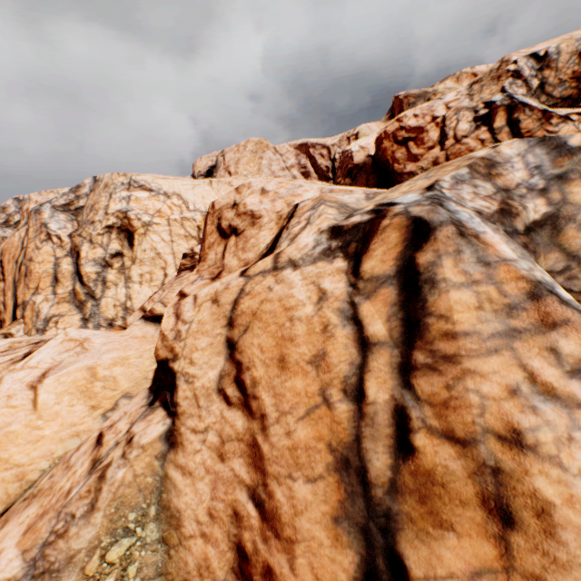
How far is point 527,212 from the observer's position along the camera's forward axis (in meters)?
4.85

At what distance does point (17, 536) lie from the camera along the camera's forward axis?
523cm

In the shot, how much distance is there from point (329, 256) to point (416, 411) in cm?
287

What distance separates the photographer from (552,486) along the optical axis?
2.93m

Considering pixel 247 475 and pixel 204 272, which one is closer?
pixel 247 475

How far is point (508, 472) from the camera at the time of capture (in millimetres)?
3082

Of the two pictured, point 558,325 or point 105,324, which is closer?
point 558,325

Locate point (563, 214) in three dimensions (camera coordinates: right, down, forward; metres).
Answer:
(4.40, -1.22, 4.69)

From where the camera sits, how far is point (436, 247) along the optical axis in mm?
4055

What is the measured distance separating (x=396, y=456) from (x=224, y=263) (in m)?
6.23

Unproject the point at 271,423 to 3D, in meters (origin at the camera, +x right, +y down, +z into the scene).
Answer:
(-0.32, 2.25, 4.92)

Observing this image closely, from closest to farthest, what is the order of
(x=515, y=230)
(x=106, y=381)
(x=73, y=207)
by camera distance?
(x=515, y=230)
(x=106, y=381)
(x=73, y=207)

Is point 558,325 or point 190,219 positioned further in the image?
point 190,219

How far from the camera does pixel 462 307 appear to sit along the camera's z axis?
12.1ft

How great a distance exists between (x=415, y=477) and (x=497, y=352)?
1.79m

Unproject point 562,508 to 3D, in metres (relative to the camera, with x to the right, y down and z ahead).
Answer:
(2.68, 2.15, 2.86)

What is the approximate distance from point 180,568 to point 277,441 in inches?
127

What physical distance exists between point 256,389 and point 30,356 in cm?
900

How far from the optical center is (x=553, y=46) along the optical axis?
34.0m

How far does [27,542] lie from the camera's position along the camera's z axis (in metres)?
5.03

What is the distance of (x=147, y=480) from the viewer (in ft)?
18.4

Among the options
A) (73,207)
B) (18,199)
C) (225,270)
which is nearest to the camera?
(225,270)

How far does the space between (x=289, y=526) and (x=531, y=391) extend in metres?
3.80
